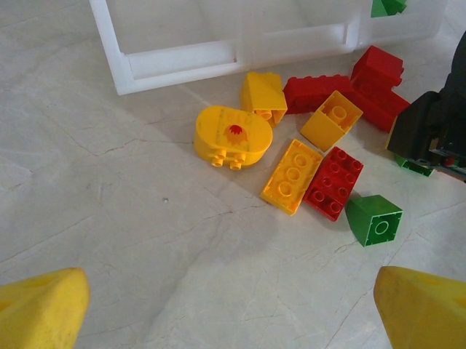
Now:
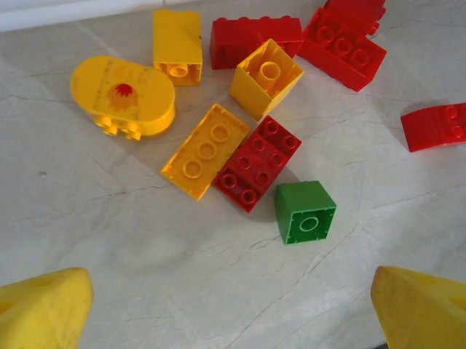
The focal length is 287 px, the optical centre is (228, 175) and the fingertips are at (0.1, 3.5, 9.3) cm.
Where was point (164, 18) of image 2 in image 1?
[255, 78]
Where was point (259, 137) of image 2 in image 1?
[333, 162]
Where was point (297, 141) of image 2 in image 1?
[360, 164]
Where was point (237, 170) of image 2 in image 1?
[322, 188]
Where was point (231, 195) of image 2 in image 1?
[321, 207]
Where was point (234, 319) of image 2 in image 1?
[333, 314]
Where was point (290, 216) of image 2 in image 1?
[370, 220]
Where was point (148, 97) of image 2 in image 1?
[254, 134]
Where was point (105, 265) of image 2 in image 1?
[223, 273]
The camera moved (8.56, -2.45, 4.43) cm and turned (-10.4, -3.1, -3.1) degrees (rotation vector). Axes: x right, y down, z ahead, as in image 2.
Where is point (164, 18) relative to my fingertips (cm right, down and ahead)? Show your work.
Match in image 1: (255, 78)
Lens distortion: small
Corrected for the turn = (255, 78) rotated by (10.4, 3.1, 3.1) degrees = (281, 17)
Disparity in x = 281 - 164 = 117 px
Pixels from centre = 281 - 228 = 53 px
Depth = (focal length × move right - pixels from centre × move ahead) / disparity = (287 × 8.56 - 53 × 4.43) / 117 = (2456.72 - 234.79) / 117 = 2221.93 / 117 = 19.0 cm
Right of the camera = (x - centre x) × depth / focal length = (164 - 228) × 19.0 / 287 = -4.2 cm
Down from the camera = (y - centre y) × depth / focal length = (18 - 175) × 19.0 / 287 = -10.4 cm
From the fingertips = (right, down, depth) - fingertips = (-4.2, -10.4, 19.0) - (0.1, 3.5, 9.3) = (-4.3, -13.9, 9.7) cm
If I closed now, would that point be between the fingertips? no
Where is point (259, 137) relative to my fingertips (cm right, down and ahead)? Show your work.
Match in image 1: (333, 162)
Lens distortion: small
Corrected for the turn = (333, 162) rotated by (10.4, 3.1, 3.1) degrees = (356, 114)
Disparity in x = 356 - 259 = 97 px
Pixels from centre = 356 - 228 = 128 px
Depth = (focal length × move right - pixels from centre × move ahead) / disparity = (287 × 8.56 - 128 × 4.43) / 97 = (2456.72 - 567.04) / 97 = 1889.68 / 97 = 19.5 cm
Right of the camera = (x - centre x) × depth / focal length = (259 - 228) × 19.5 / 287 = 2.1 cm
Down from the camera = (y - centre y) × depth / focal length = (137 - 175) × 19.5 / 287 = -2.6 cm
From the fingertips = (right, down, depth) - fingertips = (2.1, -2.6, 19.5) - (0.1, 3.5, 9.3) = (2.0, -6.1, 10.2) cm
If I closed now, would that point be between the fingertips? no
